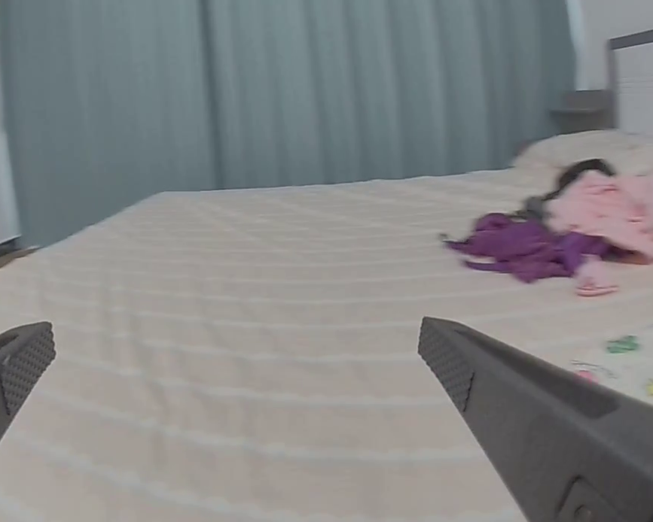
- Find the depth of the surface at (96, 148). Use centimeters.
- 177.7 centimeters
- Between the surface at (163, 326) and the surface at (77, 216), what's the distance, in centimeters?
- 178.8 centimeters
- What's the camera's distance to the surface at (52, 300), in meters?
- 0.653 meters
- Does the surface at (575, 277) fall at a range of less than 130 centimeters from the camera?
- yes
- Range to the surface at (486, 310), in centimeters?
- 59.6 centimeters
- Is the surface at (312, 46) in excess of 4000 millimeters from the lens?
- no
